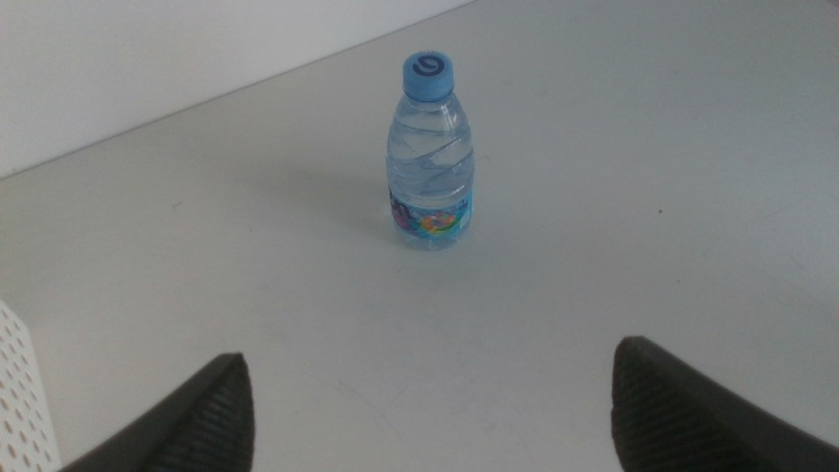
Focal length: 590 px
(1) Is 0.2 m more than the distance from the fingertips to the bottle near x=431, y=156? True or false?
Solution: False
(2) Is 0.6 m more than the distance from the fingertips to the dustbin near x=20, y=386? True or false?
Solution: True
